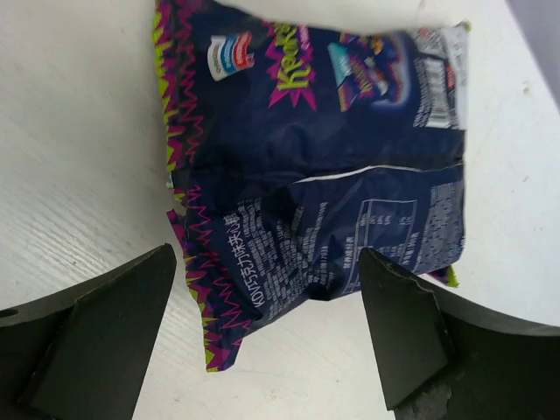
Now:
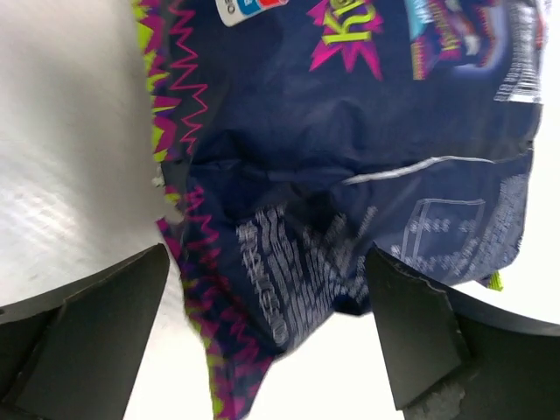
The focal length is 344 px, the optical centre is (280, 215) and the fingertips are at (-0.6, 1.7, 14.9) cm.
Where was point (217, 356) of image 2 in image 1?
[209, 317]
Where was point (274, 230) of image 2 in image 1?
[252, 221]
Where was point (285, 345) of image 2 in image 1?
[262, 310]
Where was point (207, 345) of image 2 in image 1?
[202, 308]
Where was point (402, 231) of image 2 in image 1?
[353, 225]
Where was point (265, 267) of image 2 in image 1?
[246, 248]
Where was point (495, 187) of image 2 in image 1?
[426, 191]
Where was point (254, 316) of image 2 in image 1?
[237, 284]
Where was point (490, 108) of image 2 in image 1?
[408, 130]
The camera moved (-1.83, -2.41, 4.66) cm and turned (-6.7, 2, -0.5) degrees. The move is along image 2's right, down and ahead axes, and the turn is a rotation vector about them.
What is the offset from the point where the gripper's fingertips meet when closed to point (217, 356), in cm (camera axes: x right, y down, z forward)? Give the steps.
Same point in image 1: (209, 317)
Lens distortion: small
Corrected for the turn = (209, 317) rotated by (6.7, -2, 0.5) degrees = (198, 274)
Parallax in y = 274 - 356 = -82 px
Pixels from centre = 274 - 215 = 59 px
Depth = (focal length · move down - pixels from centre · move ahead) / parallax = (344 · (-2.41) - 59 · 4.66) / (-82) = (-829.04 - 274.94) / (-82) = -1103.98 / (-82) = 13.5 cm
Right of the camera = (x - centre x) · depth / focal length = (217 - 280) · 13.5 / 344 = -2.5 cm
Down from the camera = (y - centre y) · depth / focal length = (356 - 215) · 13.5 / 344 = 5.5 cm
From the fingertips = (right, down, depth) - fingertips = (-2.5, 5.5, 13.5) - (-0.6, 1.7, 14.9) = (-1.9, 3.8, -1.4) cm
Would the fingertips close on that exact spot? maybe
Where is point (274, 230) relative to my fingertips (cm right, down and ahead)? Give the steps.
Same point in image 1: (252, 221)
Lens distortion: small
Corrected for the turn = (252, 221) rotated by (6.7, -2, 0.5) degrees = (240, 180)
Parallax in y = 180 - 230 = -50 px
Pixels from centre = 180 - 215 = -35 px
Depth = (focal length · move down - pixels from centre · move ahead) / parallax = (344 · (-2.41) - (-35) · 4.66) / (-50) = (-829.04 - (-163.1)) / (-50) = -665.94 / (-50) = 13.3 cm
Right of the camera = (x - centre x) · depth / focal length = (274 - 280) · 13.3 / 344 = -0.2 cm
Down from the camera = (y - centre y) · depth / focal length = (230 - 215) · 13.3 / 344 = 0.6 cm
From the fingertips = (right, down, depth) - fingertips = (-0.2, 0.6, 13.3) - (-0.6, 1.7, 14.9) = (0.4, -1.1, -1.6) cm
Would the fingertips close on that exact spot? no
